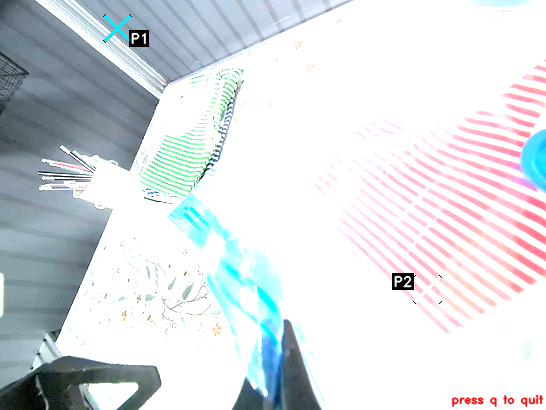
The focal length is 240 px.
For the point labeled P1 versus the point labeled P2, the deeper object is the point labeled P1.
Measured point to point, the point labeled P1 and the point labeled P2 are 873 mm apart.
